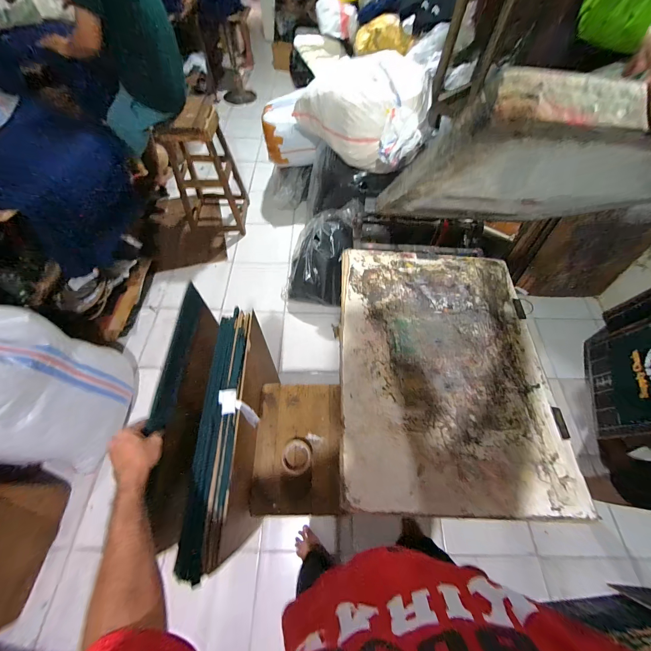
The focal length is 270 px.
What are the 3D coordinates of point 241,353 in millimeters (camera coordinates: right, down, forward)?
(-231, 76, 750)

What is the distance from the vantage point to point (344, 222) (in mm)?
1467

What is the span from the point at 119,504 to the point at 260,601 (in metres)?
1.088

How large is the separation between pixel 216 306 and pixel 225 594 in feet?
4.686

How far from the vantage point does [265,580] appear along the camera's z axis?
1139mm

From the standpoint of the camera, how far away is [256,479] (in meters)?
0.829

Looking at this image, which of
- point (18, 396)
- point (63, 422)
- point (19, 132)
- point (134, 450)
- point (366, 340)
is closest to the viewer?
point (134, 450)

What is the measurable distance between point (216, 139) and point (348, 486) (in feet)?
6.913

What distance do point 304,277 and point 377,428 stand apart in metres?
1.110

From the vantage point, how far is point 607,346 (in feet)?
4.977

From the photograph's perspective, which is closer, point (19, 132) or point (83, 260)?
point (19, 132)

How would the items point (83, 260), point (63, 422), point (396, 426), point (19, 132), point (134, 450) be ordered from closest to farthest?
point (134, 450) < point (396, 426) < point (63, 422) < point (19, 132) < point (83, 260)

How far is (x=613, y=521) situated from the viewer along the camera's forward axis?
125.5 centimetres

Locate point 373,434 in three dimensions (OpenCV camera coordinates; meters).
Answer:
(0.123, 0.279, 0.701)

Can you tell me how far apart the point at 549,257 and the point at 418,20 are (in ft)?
5.932

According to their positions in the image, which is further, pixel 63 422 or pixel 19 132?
pixel 19 132

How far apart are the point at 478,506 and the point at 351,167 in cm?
152.7

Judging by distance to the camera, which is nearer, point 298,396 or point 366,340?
point 366,340

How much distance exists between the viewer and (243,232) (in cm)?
214.9

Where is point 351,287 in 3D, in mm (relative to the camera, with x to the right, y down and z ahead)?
(88, -126, 924)

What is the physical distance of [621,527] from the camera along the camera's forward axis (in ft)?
4.087

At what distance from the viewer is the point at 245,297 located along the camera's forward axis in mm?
1731

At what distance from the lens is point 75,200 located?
1.428 meters
